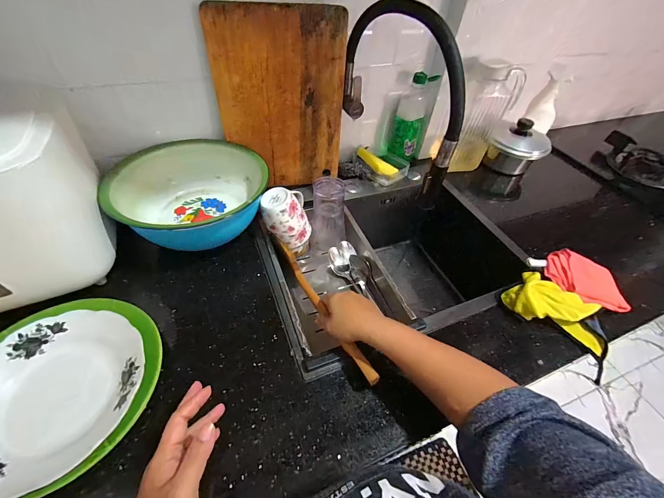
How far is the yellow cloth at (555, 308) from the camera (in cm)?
51.9
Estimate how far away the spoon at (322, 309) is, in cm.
48.9
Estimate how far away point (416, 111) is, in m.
0.72
